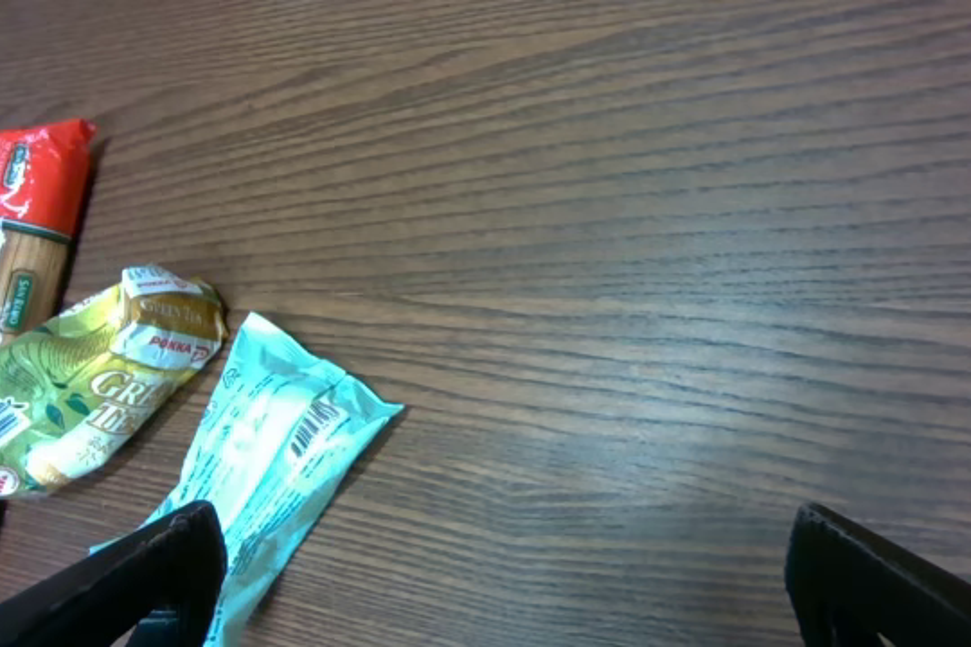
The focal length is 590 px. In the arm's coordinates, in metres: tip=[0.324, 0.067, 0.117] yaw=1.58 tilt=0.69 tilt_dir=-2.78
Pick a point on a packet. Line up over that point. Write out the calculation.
Packet: pixel (42, 410)
Spot straight below the gripper: (599, 486)
Gap right in the picture: about -0.239 m
Gap up in the picture: about 0.027 m
Picture right, in the arm's axes = (cos(yaw), sin(yaw)) = (cos(1.58), sin(1.58)) = (-0.009, 1.000)
Picture up, in the arm's axes = (-sin(yaw), cos(yaw)) = (-1.000, -0.009)
Move = gap right * picture right + gap up * picture up = -0.239 * (-0.009, 1.000) + 0.027 * (-1.000, -0.009) = (-0.025, -0.239) m
Goal = tip + move = (0.324, 0.067) + (-0.025, -0.239) = (0.299, -0.172) m
Length of the move = sqrt((-0.025)^2 + (-0.239)^2) = 0.240 m
Lined up before the move (within 0.02 m)? 0.240 >= 0.02, so no
